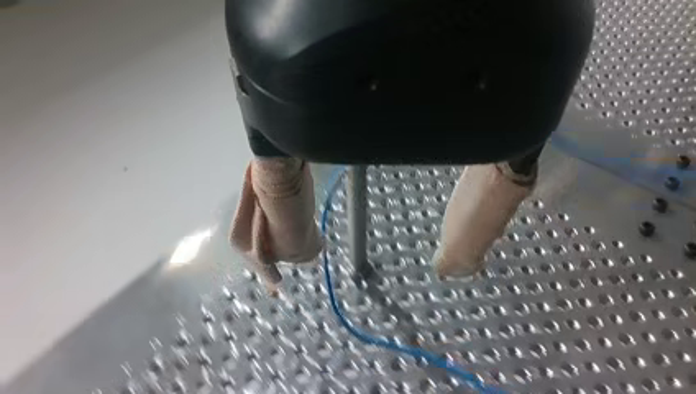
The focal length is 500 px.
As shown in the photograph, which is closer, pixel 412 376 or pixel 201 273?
pixel 412 376

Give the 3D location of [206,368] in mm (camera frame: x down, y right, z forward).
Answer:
(92, -87, 296)

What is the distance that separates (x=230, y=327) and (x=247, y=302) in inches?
0.76

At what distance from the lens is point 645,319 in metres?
0.31

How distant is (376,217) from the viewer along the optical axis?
373 millimetres

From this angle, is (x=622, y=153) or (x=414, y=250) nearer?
(x=414, y=250)

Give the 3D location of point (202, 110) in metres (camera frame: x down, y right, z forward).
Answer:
(-0.093, -0.139, 0.459)

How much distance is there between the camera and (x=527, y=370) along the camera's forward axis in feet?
0.96

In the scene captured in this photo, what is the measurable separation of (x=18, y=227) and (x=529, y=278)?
368 millimetres

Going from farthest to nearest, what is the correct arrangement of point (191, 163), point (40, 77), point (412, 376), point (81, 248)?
1. point (40, 77)
2. point (191, 163)
3. point (81, 248)
4. point (412, 376)

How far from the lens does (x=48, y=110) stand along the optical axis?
460mm

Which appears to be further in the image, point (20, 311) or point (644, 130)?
point (644, 130)

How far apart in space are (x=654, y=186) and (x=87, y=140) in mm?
468

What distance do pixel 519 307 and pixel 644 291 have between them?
0.276 feet

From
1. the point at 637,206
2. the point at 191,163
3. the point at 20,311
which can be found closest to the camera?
the point at 20,311

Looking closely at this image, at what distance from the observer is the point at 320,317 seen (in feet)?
1.04

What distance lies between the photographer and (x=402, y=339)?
307 mm

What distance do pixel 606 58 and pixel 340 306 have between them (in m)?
0.39

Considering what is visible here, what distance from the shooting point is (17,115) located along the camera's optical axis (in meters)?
0.46

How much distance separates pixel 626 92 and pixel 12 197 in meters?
0.54

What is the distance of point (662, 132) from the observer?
434mm

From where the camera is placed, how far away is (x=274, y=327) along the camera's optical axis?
313 mm

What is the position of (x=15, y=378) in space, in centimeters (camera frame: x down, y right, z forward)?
(9.7, -19.8, 29.2)
